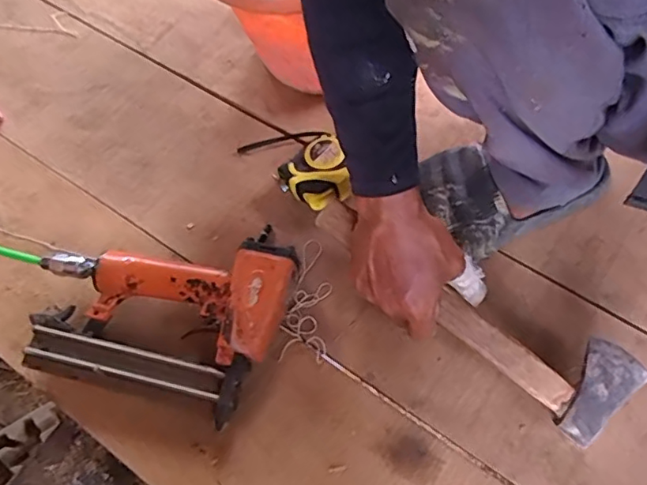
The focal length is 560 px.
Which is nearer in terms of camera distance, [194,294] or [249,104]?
[194,294]

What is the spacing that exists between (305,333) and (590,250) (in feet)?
1.009

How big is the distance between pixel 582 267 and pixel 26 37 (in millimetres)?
774

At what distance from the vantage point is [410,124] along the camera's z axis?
437 mm

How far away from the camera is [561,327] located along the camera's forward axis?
542 millimetres

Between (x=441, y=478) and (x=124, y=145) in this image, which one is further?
(x=124, y=145)

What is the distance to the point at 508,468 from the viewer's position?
19.39 inches

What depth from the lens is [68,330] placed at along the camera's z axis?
0.551 m

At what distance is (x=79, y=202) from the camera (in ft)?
2.136

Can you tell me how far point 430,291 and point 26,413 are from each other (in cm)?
122.6

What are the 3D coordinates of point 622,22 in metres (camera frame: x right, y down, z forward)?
(0.132, -0.097, 0.243)

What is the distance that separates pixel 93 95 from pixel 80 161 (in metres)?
0.100

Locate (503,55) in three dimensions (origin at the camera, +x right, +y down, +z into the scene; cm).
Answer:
(9.1, -9.4, 27.8)

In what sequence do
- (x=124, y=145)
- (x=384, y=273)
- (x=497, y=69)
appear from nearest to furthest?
(x=497, y=69), (x=384, y=273), (x=124, y=145)

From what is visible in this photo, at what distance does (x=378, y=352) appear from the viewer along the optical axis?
550 mm

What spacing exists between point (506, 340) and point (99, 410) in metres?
0.385

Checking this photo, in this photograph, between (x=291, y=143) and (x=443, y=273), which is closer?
(x=443, y=273)

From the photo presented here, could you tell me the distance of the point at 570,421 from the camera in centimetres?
48.1

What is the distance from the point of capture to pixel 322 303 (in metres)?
0.574

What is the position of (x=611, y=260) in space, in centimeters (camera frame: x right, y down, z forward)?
(29.7, 1.8, 56.8)

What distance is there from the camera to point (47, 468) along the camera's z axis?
54.1 centimetres

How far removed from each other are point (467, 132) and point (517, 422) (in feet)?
1.077

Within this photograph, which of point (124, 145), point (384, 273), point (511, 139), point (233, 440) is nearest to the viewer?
point (511, 139)
